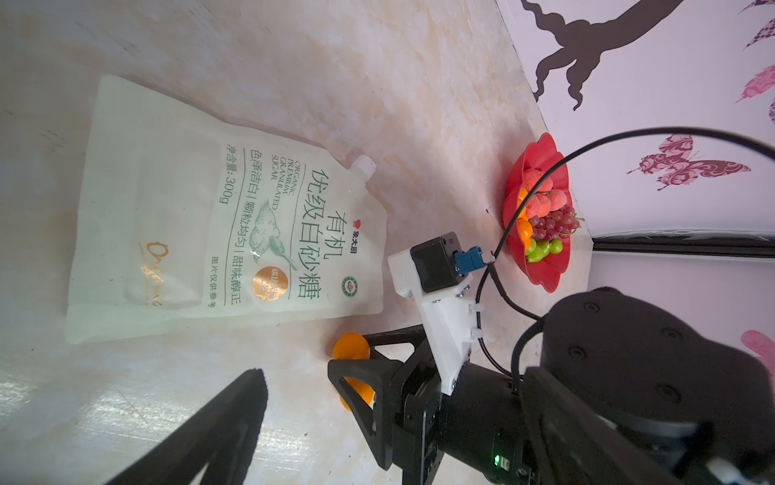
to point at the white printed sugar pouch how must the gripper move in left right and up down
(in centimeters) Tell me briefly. About 10.8 cm to the left and 0.6 cm up.
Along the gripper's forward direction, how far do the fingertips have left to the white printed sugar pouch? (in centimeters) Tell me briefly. 10.5 cm more.
